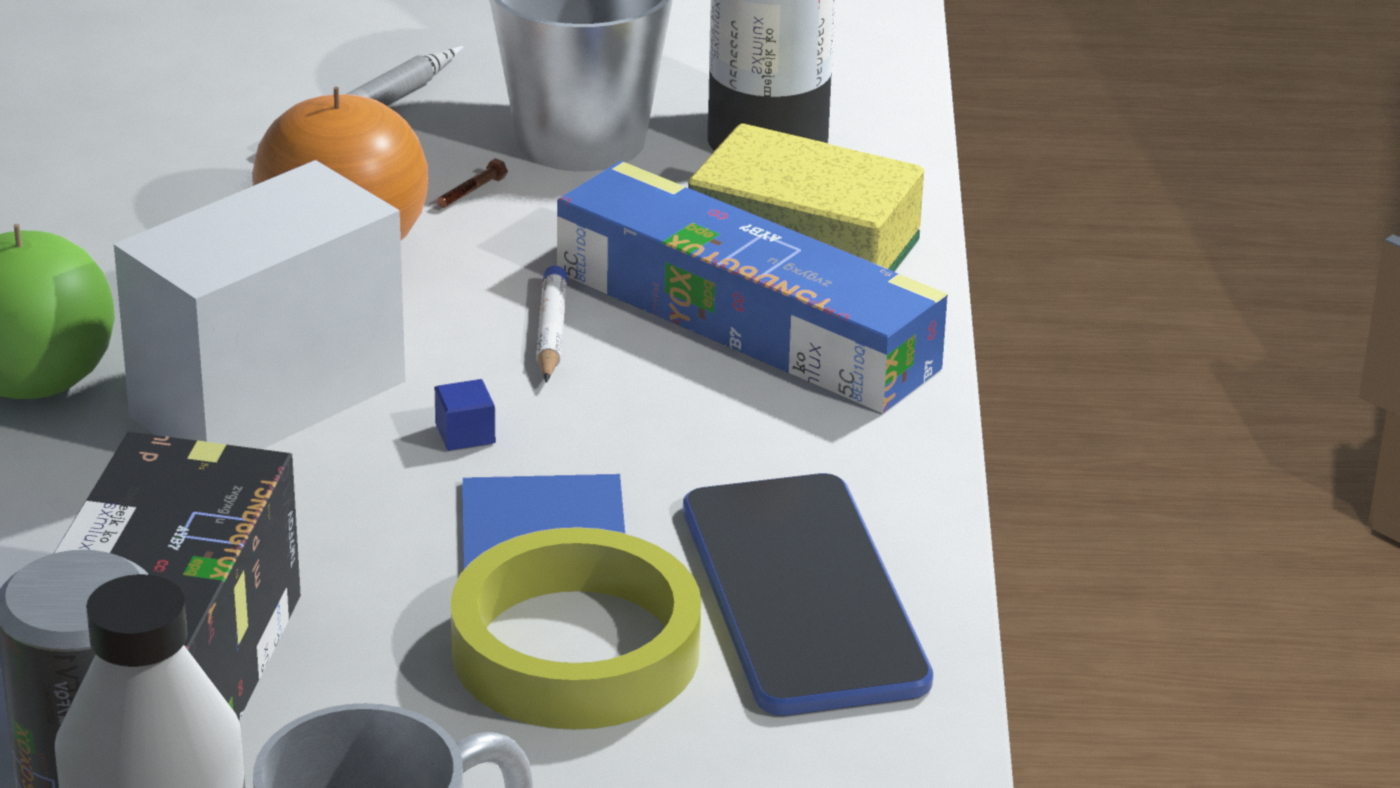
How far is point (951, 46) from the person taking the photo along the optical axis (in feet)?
11.078

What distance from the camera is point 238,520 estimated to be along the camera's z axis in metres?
1.231

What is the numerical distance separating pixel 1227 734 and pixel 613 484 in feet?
3.918

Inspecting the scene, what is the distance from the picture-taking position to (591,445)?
4.597 ft

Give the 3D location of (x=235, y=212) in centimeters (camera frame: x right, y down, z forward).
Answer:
(-19.6, -7.6, 138.7)

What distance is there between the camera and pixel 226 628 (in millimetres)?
1211

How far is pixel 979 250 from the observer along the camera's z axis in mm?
3041

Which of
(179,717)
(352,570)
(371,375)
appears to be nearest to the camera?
(179,717)

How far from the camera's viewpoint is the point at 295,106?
150.2 cm

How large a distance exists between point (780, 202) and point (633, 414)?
13.9cm

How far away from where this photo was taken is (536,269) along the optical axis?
1.519 m

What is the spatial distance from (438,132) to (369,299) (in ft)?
0.789

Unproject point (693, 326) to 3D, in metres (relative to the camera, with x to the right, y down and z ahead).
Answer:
(-0.003, -0.030, 1.475)

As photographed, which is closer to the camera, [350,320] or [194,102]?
[350,320]

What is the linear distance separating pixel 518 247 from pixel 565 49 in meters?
0.097

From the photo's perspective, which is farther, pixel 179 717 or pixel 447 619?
pixel 447 619

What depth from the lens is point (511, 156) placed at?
1606 mm

